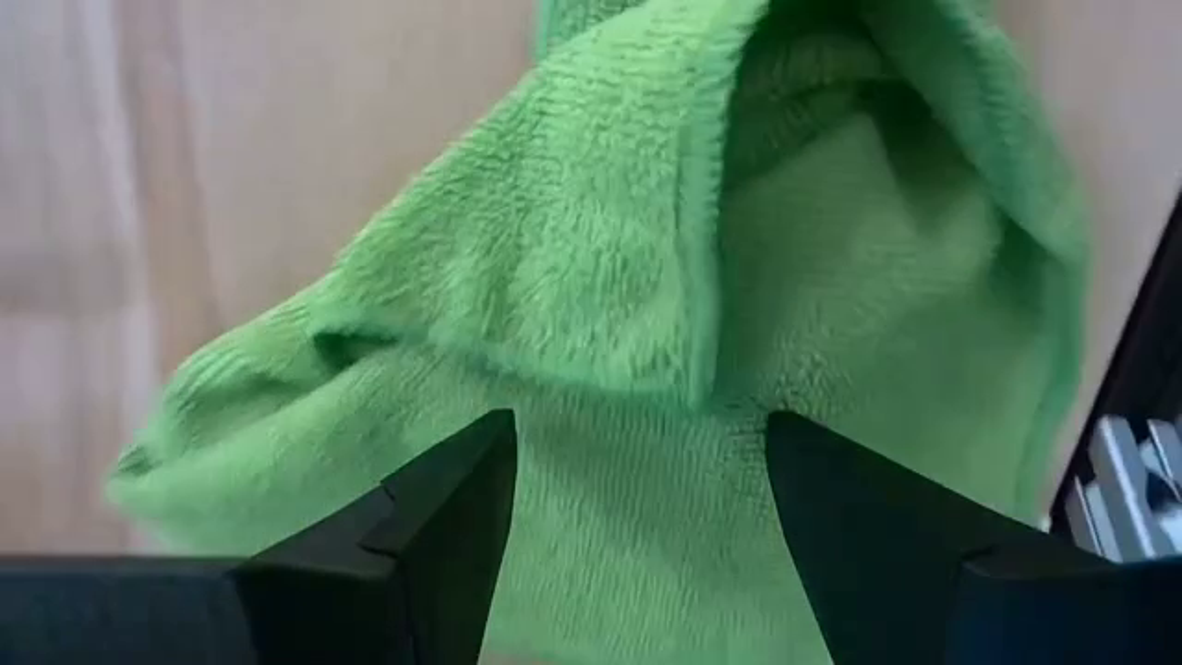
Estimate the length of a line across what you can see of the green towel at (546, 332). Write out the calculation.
Physical size ≈ 19.0 cm
Edges: (226, 332), (1081, 332)
Apparent size = 1081 - 226 = 855 px
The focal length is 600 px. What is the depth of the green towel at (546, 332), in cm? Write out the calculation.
Depth = focal length * physical size / apparent size = 600 * 19.0 / 855 = 13.3 cm
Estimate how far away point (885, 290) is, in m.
0.123
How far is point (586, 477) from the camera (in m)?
0.135
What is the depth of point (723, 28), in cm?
9.6
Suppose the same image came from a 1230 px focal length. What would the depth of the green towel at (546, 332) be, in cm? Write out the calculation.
Depth = focal length * physical size / apparent size = 1230 * 19.0 / 855 = 27.3 cm
